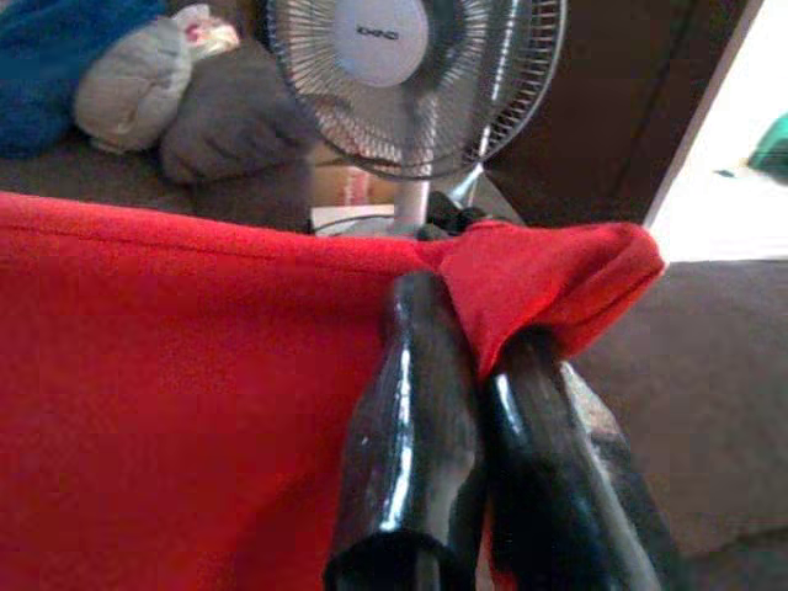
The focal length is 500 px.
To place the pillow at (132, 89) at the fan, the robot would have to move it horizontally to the right in the image.
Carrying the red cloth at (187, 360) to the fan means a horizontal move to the right in the frame.
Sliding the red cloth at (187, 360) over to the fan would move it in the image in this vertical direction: up.
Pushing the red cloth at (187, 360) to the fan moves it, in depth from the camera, farther
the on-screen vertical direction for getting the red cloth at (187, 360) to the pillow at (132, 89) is up
